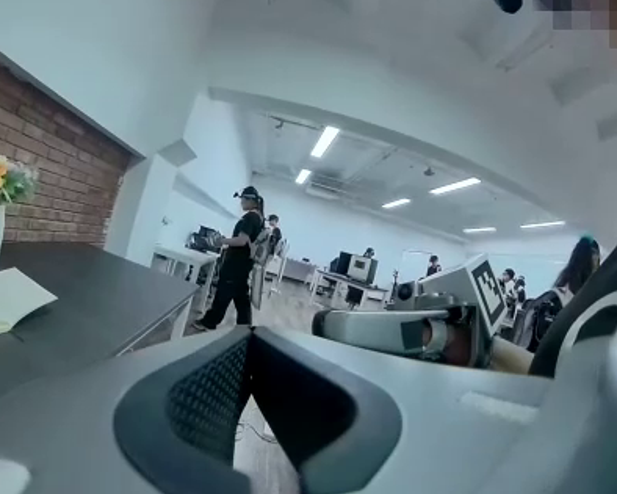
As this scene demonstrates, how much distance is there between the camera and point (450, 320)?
0.626 feet

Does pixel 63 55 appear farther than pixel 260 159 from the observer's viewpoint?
No

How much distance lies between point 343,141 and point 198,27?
9.589 feet

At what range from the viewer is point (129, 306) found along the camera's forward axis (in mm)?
636

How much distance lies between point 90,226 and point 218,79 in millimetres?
1416

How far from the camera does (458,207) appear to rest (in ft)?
16.183

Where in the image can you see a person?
[243,253]

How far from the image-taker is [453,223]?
5.241m

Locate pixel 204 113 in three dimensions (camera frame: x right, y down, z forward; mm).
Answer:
(-766, -1030, 1525)

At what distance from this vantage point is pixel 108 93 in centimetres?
72.0

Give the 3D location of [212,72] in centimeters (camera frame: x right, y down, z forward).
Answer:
(-68.0, -134.0, 142.6)

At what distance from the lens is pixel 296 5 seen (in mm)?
1502

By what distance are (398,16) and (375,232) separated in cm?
404.4

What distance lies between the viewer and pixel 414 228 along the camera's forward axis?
540.4cm

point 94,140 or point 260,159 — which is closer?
point 94,140

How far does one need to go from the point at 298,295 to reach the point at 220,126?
143.97 inches

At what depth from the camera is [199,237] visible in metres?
3.163

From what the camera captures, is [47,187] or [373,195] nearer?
[47,187]
